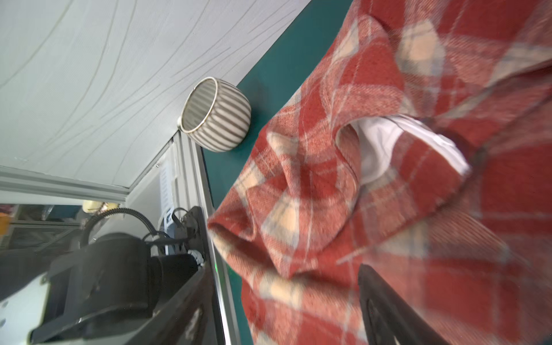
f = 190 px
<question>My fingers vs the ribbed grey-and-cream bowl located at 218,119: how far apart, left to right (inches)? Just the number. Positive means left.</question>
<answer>+3.4</answer>
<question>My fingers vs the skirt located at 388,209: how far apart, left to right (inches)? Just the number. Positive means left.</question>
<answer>-3.5</answer>
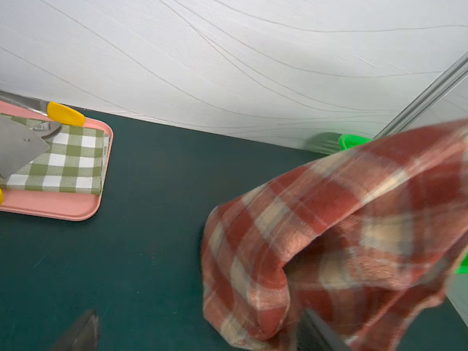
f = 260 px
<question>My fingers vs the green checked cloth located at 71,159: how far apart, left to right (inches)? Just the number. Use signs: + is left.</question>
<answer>+8.9</answer>
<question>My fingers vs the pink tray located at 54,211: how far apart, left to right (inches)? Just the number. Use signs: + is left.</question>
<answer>+8.8</answer>
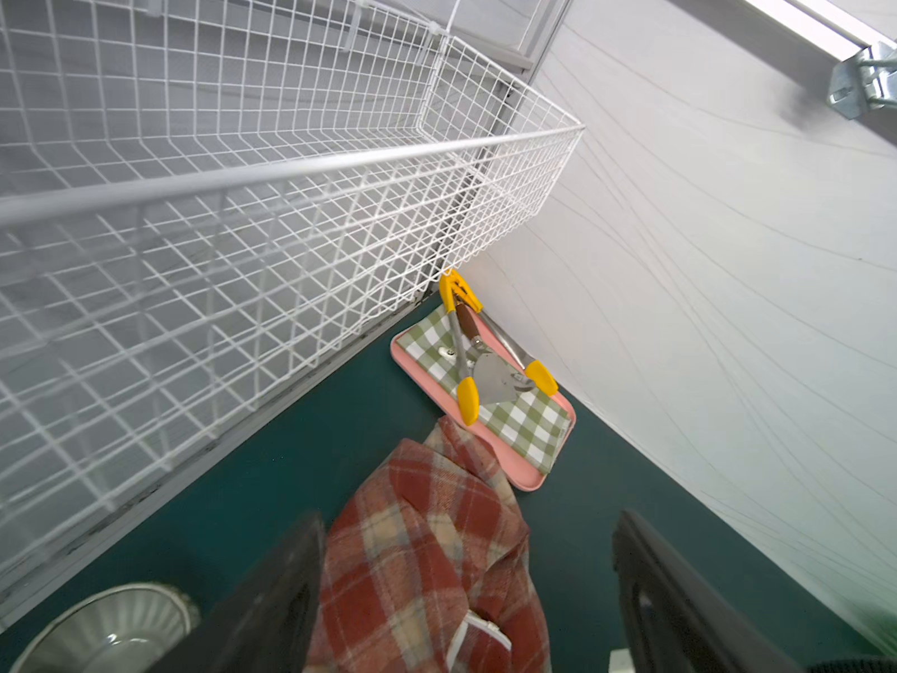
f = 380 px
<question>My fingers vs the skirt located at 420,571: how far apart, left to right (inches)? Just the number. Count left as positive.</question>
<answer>+1.9</answer>
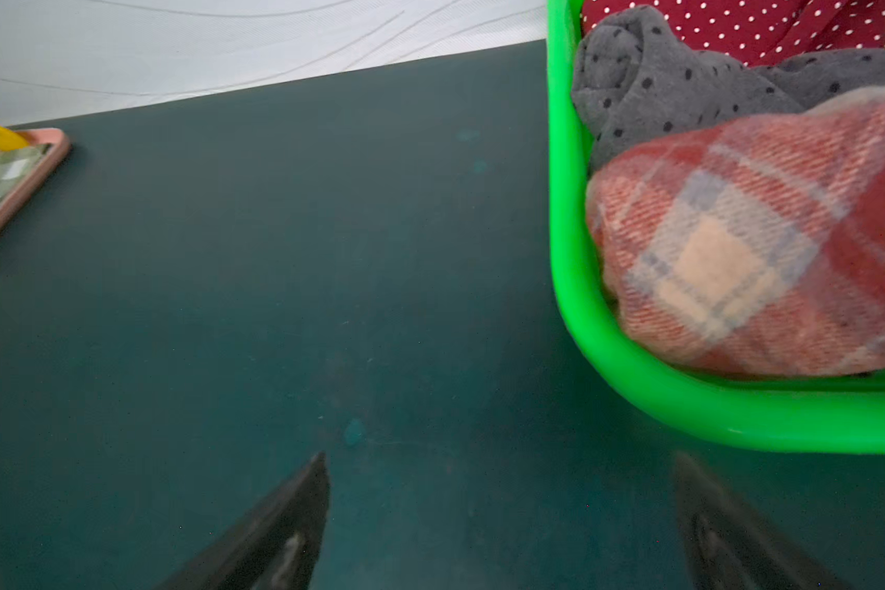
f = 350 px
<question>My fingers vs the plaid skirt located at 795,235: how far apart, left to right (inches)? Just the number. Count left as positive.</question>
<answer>-3.8</answer>
